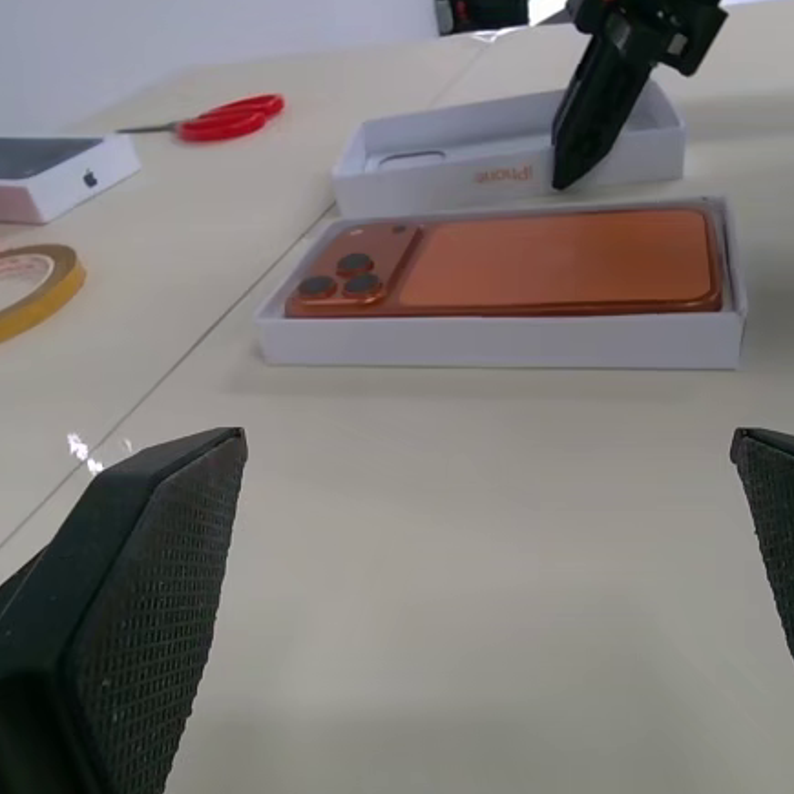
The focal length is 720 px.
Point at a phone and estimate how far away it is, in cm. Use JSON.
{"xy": [648, 258], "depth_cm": 25.4}
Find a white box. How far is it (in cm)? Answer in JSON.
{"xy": [681, 340], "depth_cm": 22.8}
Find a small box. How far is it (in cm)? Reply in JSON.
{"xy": [31, 179], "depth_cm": 46.8}
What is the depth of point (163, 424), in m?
0.265
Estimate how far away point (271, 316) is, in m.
0.283
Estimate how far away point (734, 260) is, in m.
0.244
